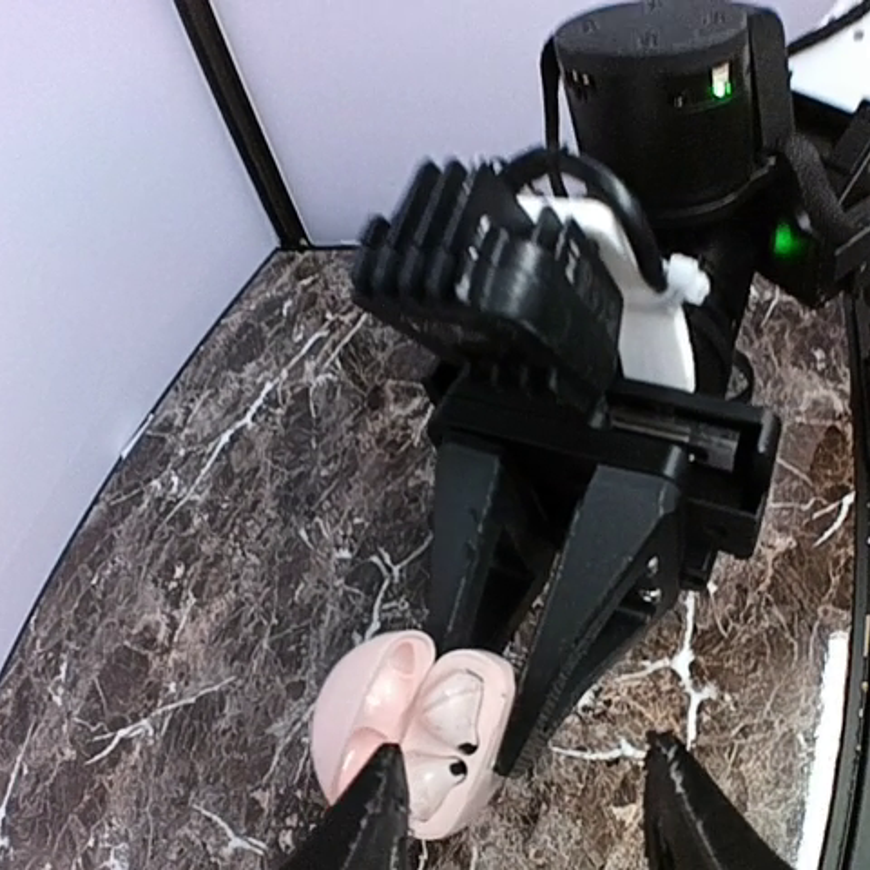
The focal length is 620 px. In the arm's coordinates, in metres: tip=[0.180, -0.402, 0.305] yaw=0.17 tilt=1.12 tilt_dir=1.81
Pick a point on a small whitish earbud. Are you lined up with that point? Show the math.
Small whitish earbud: at (439, 778)
Spot straight below the gripper: (599, 839)
Error right in the picture: about -0.026 m
Error up in the picture: about 0.003 m
Picture right, in the arm's axes = (cos(yaw), sin(yaw)) = (cos(0.17), sin(0.17)) = (0.986, 0.169)
Picture up, in the arm's axes = (-sin(yaw), cos(yaw)) = (-0.169, 0.986)
Move = error right * picture right + error up * picture up = -0.026 * (0.986, 0.169) + 0.003 * (-0.169, 0.986) = (-0.026, -0.001) m
New position = tip + move = (0.180, -0.402) + (-0.026, -0.001) = (0.154, -0.403) m
Distance to move = sqrt((-0.026)^2 + (-0.001)^2) = 0.026 m
Lined up (within 0.02 m)? 0.026 >= 0.02, so no
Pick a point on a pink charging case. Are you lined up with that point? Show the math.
Pink charging case: at (390, 693)
Spot straight below the gripper: (599, 839)
Error right in the picture: about -0.036 m
Error up in the picture: about 0.022 m
Picture right, in the arm's axes = (cos(yaw), sin(yaw)) = (cos(0.17), sin(0.17)) = (0.986, 0.169)
Picture up, in the arm's axes = (-sin(yaw), cos(yaw)) = (-0.169, 0.986)
Move = error right * picture right + error up * picture up = -0.036 * (0.986, 0.169) + 0.022 * (-0.169, 0.986) = (-0.039, 0.016) m
New position = tip + move = (0.180, -0.402) + (-0.039, 0.016) = (0.141, -0.386) m
Distance to move = sqrt((-0.039)^2 + 0.016^2) = 0.042 m
Lined up (within 0.02 m)? 0.042 >= 0.02, so no
